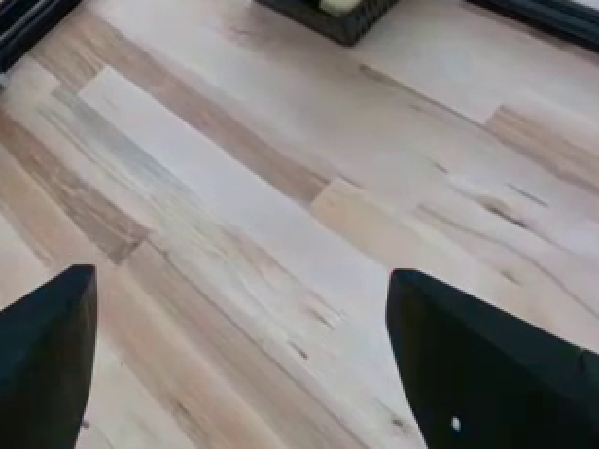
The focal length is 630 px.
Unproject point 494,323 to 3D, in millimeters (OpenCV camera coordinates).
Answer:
(25, 13, 89)

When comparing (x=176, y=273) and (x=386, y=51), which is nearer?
(x=176, y=273)

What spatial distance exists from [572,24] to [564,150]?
10.5 centimetres

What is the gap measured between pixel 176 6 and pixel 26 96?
18.0 cm

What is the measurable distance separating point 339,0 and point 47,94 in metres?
0.305

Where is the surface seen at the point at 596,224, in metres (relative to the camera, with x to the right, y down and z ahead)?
(0.187, -0.001, 0.447)

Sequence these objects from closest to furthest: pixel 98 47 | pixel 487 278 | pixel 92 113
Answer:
1. pixel 487 278
2. pixel 92 113
3. pixel 98 47

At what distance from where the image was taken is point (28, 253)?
20.55 inches

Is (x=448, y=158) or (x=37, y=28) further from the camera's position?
(x=37, y=28)

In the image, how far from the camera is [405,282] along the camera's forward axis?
10.6 cm

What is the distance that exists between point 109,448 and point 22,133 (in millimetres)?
324

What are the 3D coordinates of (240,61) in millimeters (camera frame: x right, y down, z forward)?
(-55, -150, 575)

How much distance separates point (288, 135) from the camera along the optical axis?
0.526m

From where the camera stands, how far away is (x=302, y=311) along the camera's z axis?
0.456 m

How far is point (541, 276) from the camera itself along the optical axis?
43.9cm

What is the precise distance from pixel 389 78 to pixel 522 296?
0.201 m

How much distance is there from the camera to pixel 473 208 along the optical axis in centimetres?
46.8

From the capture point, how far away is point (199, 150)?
1.761ft

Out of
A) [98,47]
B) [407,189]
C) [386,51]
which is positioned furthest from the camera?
[98,47]

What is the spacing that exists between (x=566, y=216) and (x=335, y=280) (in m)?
0.156

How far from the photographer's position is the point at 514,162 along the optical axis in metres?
0.478

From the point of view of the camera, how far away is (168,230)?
506 mm
